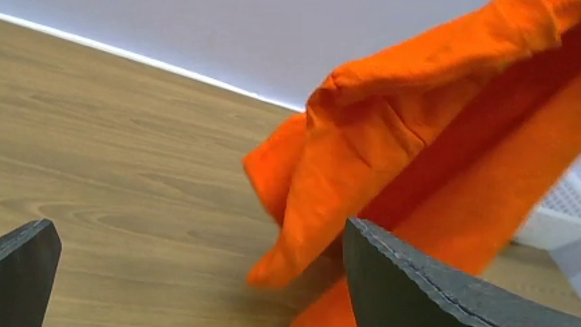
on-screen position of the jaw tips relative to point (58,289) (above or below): Above.
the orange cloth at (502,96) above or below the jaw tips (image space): Above.
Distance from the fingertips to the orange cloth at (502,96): 270 mm.
